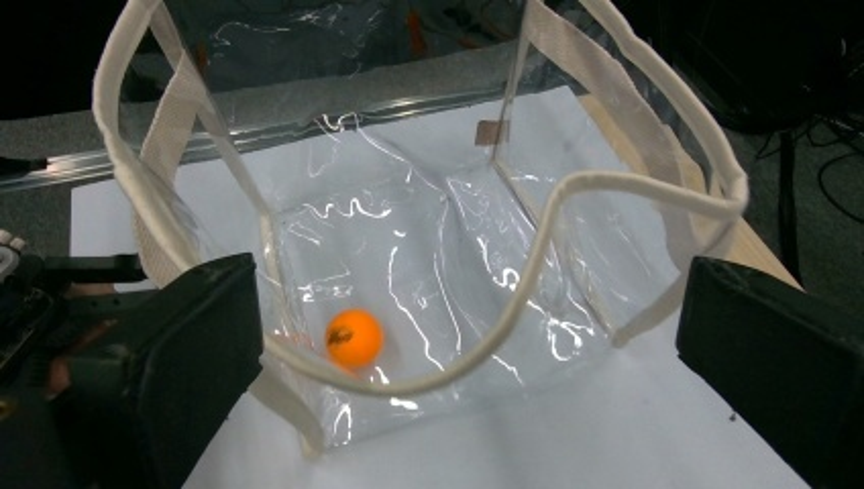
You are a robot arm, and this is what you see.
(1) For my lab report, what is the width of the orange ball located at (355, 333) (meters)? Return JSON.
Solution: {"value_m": 0.040}
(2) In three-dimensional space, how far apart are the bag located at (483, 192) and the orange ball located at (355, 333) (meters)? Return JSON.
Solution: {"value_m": 0.182}
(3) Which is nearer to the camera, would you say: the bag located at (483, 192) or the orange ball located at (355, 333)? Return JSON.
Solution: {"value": "orange ball"}
